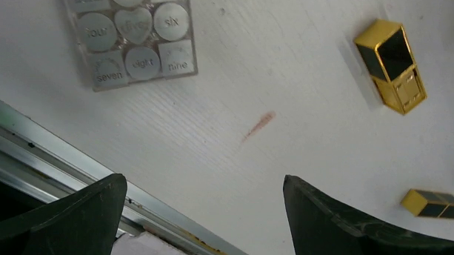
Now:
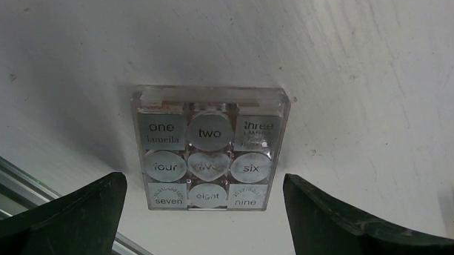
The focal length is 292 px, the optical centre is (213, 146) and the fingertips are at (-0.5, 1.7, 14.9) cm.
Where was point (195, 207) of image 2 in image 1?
[135, 81]
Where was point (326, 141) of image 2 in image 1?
out of view
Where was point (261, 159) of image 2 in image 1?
[176, 9]
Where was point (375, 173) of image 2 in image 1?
[280, 28]
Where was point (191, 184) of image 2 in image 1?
[124, 50]
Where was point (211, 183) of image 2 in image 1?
[142, 46]
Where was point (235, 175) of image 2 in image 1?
[160, 32]
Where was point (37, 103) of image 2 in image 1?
out of view
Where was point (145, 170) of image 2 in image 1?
[80, 39]
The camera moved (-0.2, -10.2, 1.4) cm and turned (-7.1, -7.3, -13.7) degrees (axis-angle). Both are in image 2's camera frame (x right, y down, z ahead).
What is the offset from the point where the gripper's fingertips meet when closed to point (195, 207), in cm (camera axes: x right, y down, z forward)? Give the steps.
Same point in image 1: (135, 81)
Lens distortion: small
With the camera's turn undone = (135, 81) rotated by (7.1, 7.3, 13.7) degrees = (193, 31)
Disparity in y = 31 − 207 = -176 px
Pixels from centre = 31 − 146 = -115 px
Depth = (focal length × move down − pixels from centre × move ahead) / disparity = (292 × (-10.2) − (-115) × 1.4) / (-176) = (-2978.4 − (-161)) / (-176) = -2817.4 / (-176) = 16.0 cm
Right of the camera = (x − centre x) × depth / focal length = (195 − 213) × 16.0 / 292 = -1.0 cm
Down from the camera = (y − centre y) × depth / focal length = (207 − 146) × 16.0 / 292 = 3.3 cm
Offset = (right, down, depth) − fingertips = (-1.0, 3.3, 16.0) − (-0.5, 1.7, 14.9) = (-0.5, 1.6, 1.1) cm
Between the fingers? no
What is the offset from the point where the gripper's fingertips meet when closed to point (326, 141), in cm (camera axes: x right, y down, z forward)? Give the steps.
Same point in image 1: out of view, so can't triangulate
Depth by eye ≈ 14.5 cm
Right of the camera = (x − centre x) × depth / focal length = (326 − 213) × 14.5 / 292 = 5.6 cm
Down from the camera = (y − centre y) × depth / focal length = (141 − 146) × 14.5 / 292 = -0.2 cm
Offset = (right, down, depth) − fingertips = (5.6, -0.2, 14.5) − (-0.5, 1.7, 14.9) = (6.1, -1.9, -0.4) cm
Between the fingers? no
